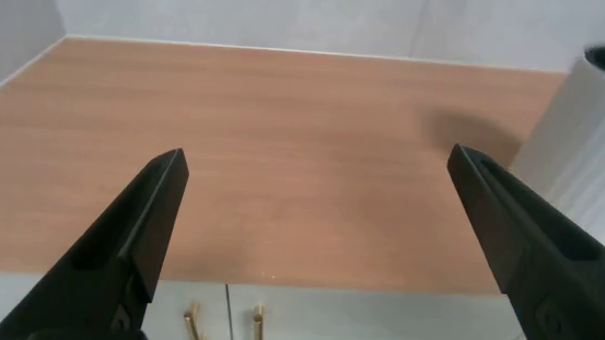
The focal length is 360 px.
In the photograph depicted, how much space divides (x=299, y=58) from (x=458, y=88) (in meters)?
0.35

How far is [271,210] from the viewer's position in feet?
1.48

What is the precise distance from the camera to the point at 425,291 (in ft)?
1.28

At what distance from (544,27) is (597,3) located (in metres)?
0.10

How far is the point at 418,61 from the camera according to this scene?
867mm

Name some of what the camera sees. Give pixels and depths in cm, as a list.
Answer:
- white ribbed holder [584, 137]: 38.6 cm

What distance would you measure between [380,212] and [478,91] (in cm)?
46.6

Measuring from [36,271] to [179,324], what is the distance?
18.5cm

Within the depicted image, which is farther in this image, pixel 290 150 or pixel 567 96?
pixel 290 150

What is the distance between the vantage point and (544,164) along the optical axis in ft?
1.41

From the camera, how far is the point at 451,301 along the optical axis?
0.43 m

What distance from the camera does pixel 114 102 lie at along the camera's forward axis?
59.1 centimetres

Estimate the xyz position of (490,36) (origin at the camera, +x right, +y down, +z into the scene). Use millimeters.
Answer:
(432, -307, 832)

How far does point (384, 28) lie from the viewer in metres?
0.81

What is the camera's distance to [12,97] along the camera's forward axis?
1.861 ft

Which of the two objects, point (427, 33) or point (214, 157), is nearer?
point (214, 157)

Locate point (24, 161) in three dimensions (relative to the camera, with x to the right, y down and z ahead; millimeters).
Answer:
(-372, -12, 466)
